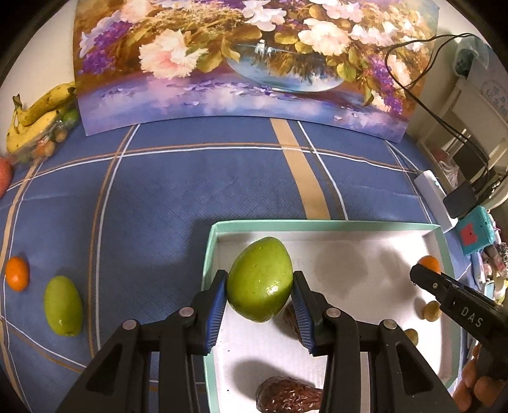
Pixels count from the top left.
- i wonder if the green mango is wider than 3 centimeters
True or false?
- true
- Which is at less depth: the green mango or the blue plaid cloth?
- the green mango
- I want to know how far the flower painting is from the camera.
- 18.1 centimeters
